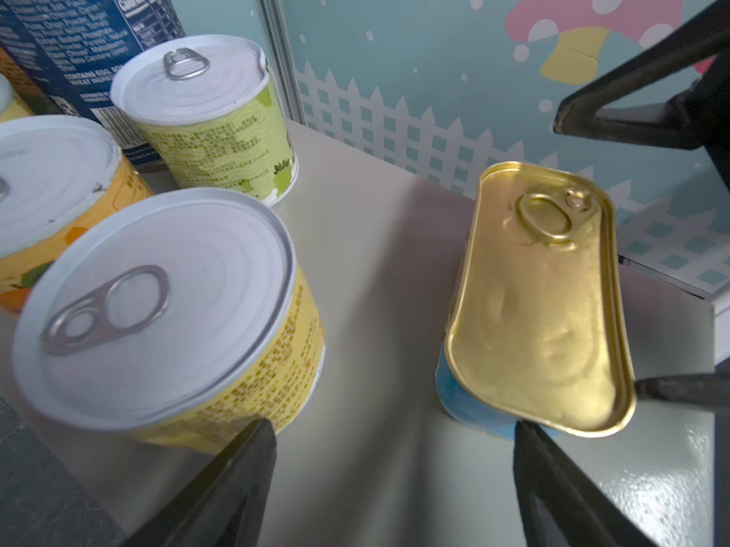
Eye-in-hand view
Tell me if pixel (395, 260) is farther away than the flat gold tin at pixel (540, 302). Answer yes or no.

Yes

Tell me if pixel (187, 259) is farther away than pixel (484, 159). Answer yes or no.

No

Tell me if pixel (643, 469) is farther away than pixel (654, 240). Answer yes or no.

No

